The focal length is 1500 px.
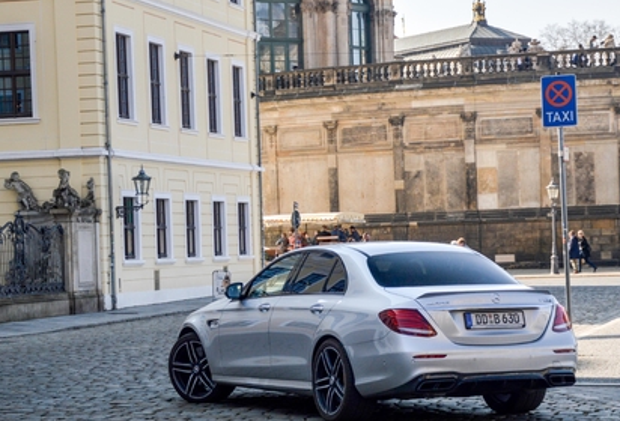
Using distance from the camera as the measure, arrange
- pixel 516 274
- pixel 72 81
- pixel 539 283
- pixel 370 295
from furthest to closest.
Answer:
1. pixel 516 274
2. pixel 539 283
3. pixel 72 81
4. pixel 370 295

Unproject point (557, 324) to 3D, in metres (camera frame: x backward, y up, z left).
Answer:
(-12.14, -0.92, -2.00)

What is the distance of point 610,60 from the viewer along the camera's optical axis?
61.1m

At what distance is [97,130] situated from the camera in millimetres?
37157

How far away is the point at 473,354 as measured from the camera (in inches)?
458

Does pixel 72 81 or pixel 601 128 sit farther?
pixel 601 128

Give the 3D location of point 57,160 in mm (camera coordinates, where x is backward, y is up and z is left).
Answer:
(-37480, 1257, 6284)

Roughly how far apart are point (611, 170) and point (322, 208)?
12.0 meters

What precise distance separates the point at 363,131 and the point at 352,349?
5123cm

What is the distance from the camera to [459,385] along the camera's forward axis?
11.6m

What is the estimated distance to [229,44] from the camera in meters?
45.9

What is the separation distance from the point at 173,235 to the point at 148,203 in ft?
6.00

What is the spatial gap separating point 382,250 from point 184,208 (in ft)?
97.4

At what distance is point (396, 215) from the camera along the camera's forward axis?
203 feet

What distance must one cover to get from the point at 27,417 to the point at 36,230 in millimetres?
21257

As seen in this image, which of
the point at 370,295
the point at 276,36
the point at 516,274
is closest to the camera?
the point at 370,295

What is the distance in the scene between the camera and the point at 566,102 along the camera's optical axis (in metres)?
19.7

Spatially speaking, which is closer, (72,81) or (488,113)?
(72,81)

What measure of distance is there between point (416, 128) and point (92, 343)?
3881 centimetres

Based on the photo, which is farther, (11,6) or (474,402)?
(11,6)

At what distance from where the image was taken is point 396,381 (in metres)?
11.5

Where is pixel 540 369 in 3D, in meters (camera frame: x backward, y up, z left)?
(-11.89, -1.26, -1.83)

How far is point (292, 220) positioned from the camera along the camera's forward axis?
180ft
